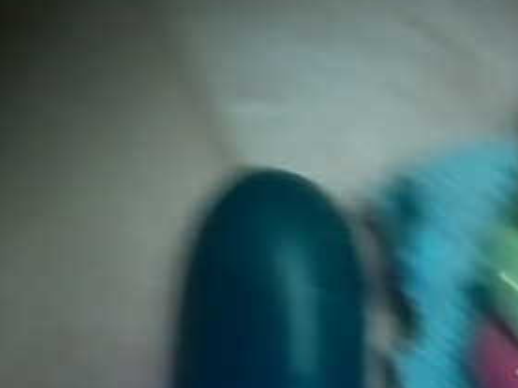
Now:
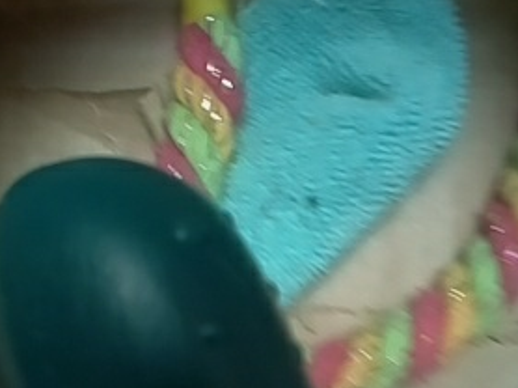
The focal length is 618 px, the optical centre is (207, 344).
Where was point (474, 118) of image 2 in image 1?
out of view
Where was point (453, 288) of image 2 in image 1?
out of view
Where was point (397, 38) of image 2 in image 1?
out of view
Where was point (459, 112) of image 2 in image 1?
out of view
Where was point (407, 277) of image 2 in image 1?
out of view
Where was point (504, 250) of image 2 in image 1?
out of view
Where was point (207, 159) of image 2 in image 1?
out of view
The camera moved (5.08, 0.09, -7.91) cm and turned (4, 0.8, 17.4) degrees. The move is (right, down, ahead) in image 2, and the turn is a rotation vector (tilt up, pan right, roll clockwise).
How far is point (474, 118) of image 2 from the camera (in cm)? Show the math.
Same point in image 1: out of view, so can't triangulate
Depth: about 15.3 cm
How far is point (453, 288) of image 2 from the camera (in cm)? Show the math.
Same point in image 1: out of view, so can't triangulate
Depth: about 16.3 cm
